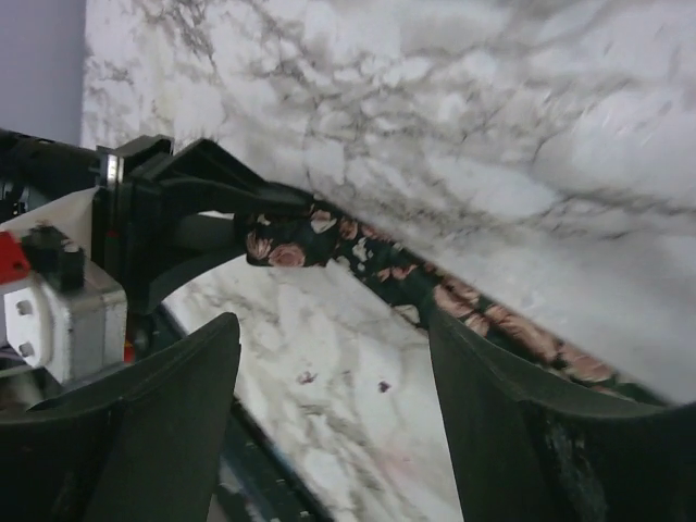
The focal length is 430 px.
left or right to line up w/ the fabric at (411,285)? right
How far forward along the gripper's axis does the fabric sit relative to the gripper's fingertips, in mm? 77 mm
